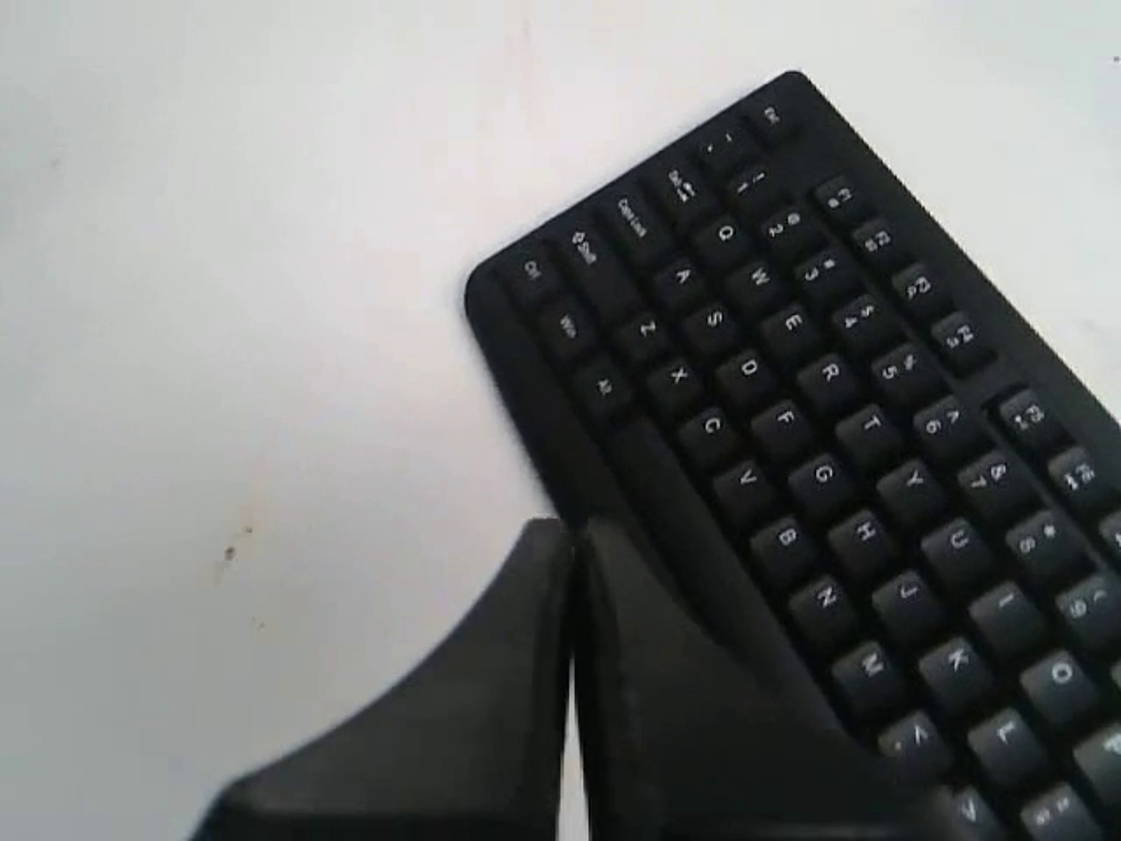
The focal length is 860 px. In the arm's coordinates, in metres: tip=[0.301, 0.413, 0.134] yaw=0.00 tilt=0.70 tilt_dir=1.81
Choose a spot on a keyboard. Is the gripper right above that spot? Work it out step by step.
Keyboard: at (757, 367)
Where the gripper would land: (644, 651)
Offset right in the image ~ 0.035 m
Offset up in the image ~ 0.082 m
Image right, in the arm's axes = (cos(yaw), sin(yaw)) = (cos(0.00), sin(0.00)) = (1.000, 0.000)
Image up, in the arm's axes = (-sin(yaw), cos(yaw)) = (0.000, 1.000)
Move = offset right * image right + offset up * image up = 0.035 * (1.000, 0.000) + 0.082 * (0.000, 1.000) = (0.035, 0.082) m
Target = tip + move = (0.301, 0.413) + (0.035, 0.082) = (0.336, 0.495) m
Length of the move = sqrt(0.035**2 + 0.082**2) = 0.089 m
Lined up (within 0.02 m)? 0.089 >= 0.02, so no
